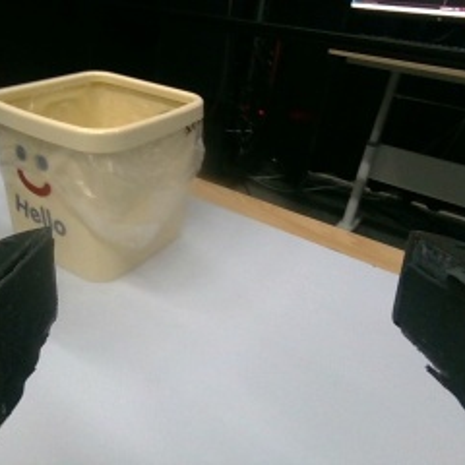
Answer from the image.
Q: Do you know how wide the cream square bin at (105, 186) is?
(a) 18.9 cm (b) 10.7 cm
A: a
